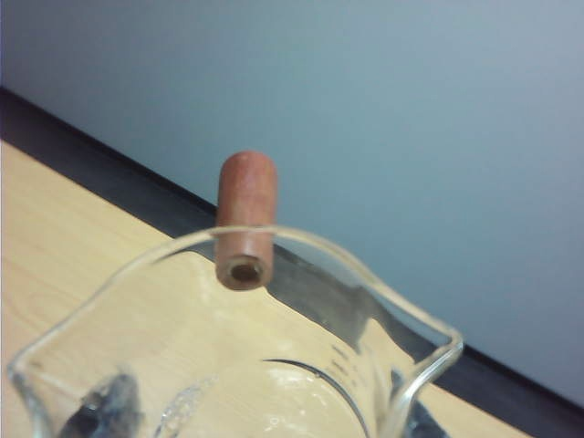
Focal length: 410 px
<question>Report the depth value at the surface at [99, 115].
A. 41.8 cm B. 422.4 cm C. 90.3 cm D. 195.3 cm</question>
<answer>D</answer>
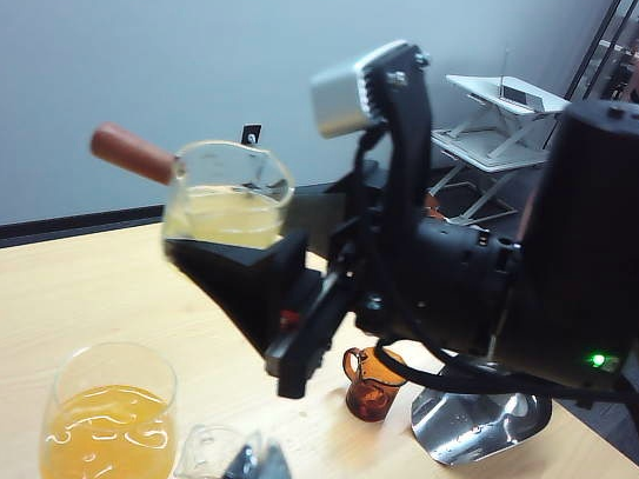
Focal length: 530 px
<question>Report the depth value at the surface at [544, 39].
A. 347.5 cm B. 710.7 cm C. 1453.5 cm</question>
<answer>A</answer>
